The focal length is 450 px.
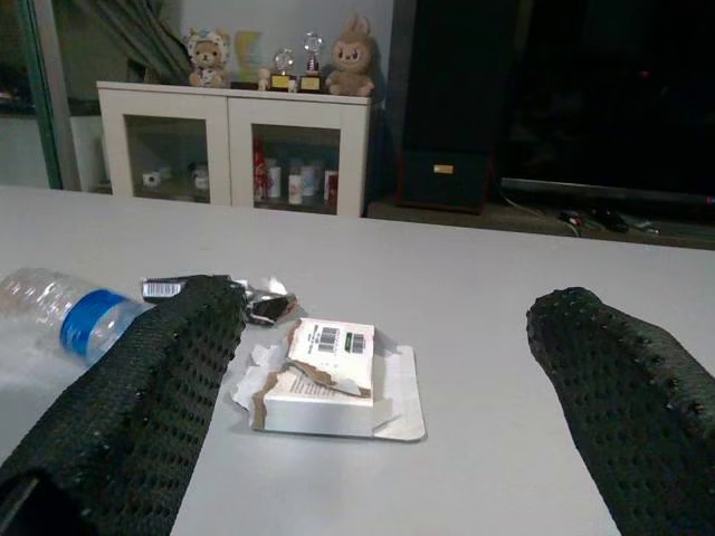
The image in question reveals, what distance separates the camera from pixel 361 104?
106.6 cm

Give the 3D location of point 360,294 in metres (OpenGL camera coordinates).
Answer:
(0.002, -0.027, -0.436)

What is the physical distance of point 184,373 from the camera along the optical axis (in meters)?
0.074

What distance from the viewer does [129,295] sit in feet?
1.341

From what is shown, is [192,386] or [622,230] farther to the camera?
[622,230]

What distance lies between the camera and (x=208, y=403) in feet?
0.282

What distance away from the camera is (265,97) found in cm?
108.9

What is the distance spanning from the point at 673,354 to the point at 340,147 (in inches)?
42.84

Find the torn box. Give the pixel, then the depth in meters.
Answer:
(336, 380), 0.271 meters

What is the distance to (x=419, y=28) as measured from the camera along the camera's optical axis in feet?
3.306

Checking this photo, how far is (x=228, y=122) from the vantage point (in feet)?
3.674

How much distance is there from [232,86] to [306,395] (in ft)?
4.192

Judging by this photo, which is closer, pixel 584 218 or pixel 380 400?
pixel 380 400

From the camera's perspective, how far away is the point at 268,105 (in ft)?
3.590

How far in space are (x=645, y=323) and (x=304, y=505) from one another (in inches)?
7.30

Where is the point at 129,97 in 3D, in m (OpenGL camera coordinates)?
(-0.578, 0.426, -1.128)

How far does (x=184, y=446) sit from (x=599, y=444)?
0.071m

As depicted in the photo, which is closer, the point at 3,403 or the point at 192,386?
the point at 192,386
